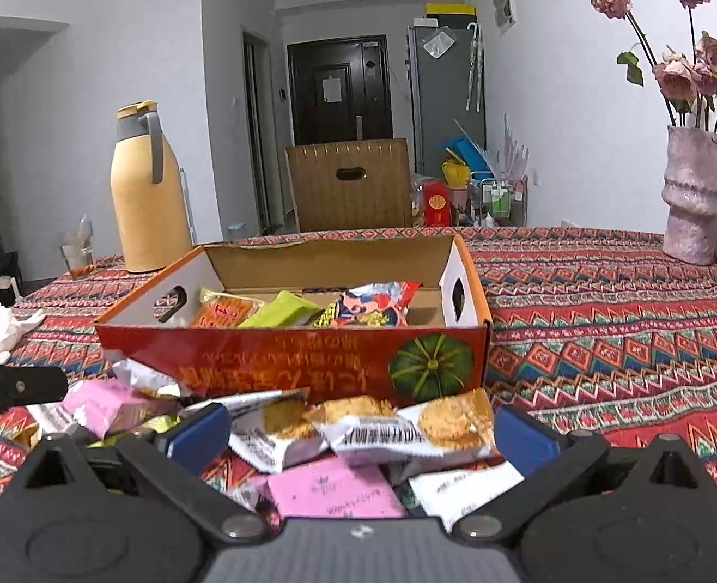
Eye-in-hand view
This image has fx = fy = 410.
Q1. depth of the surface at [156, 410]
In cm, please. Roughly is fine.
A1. Its depth is about 26 centimetres.

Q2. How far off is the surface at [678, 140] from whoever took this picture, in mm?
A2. Estimated at 491 millimetres.

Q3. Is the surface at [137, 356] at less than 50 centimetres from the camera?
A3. Yes.

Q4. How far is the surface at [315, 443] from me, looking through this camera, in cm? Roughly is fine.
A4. Depth: 24 centimetres.

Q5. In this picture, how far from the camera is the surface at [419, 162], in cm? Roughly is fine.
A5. It's 304 centimetres away.

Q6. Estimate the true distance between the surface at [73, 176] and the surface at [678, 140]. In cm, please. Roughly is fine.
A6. Best guess: 380 centimetres.

